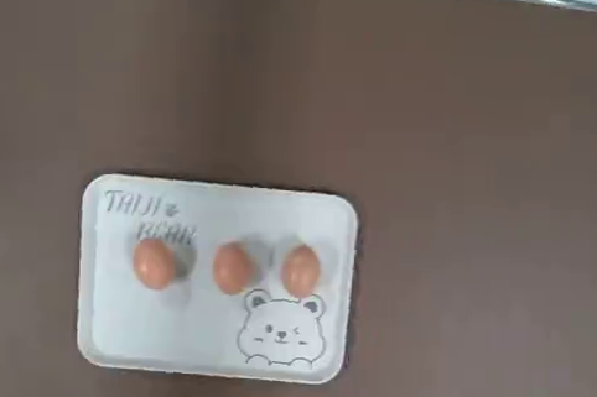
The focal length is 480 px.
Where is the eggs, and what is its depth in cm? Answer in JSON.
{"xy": [233, 267], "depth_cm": 52.4}
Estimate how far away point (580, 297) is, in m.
0.57
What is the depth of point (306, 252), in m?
0.54
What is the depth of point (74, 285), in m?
0.56
